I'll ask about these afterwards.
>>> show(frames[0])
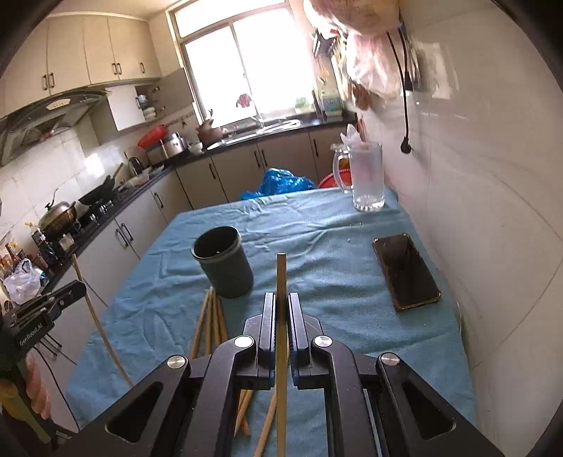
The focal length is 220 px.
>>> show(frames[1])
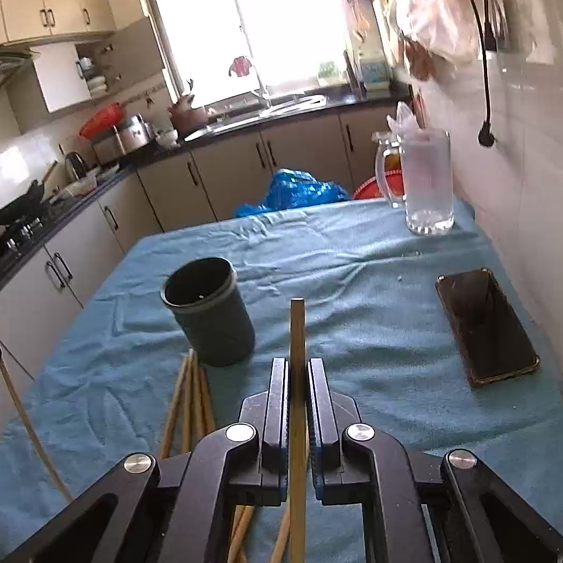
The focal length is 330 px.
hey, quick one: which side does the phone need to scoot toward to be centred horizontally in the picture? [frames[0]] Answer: Left
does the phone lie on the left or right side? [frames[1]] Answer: Right
